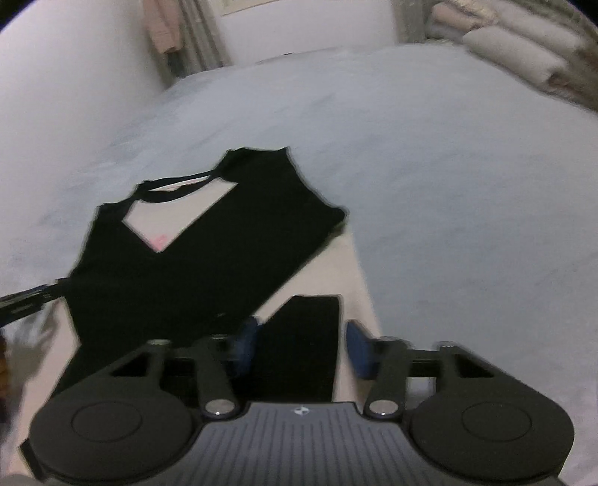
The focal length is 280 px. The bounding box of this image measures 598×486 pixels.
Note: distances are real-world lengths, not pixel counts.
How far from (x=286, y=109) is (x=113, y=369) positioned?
52.5cm

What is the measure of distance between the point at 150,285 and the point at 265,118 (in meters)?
0.378

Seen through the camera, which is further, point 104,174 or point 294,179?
point 104,174

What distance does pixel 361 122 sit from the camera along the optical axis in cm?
38.3

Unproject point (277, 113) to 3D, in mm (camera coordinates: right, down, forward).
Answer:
(-45, -271, 476)

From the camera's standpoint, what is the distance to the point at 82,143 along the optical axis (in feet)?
3.700

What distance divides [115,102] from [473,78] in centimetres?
197.8

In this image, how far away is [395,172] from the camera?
28.0 cm

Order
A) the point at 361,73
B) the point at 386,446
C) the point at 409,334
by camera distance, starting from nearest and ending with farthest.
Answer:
the point at 386,446, the point at 409,334, the point at 361,73

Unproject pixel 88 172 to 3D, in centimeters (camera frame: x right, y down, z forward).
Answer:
(-56.2, -22.5, 55.2)

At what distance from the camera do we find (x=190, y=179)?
14.04 inches

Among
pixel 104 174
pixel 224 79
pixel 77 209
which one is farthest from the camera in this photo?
pixel 224 79

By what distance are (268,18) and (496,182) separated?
2.288m

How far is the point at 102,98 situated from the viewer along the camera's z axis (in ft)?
4.023

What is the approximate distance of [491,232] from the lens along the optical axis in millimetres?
203

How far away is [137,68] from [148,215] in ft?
6.905

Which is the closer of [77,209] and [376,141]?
[376,141]

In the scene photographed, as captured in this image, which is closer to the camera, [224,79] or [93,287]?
[93,287]

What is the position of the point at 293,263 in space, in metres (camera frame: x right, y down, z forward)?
(-0.006, 0.005, 0.210)

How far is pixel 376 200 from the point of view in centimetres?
25.4

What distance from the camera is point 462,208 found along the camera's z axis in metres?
0.228

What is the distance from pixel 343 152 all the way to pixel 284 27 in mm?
2143

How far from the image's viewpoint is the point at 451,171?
267mm
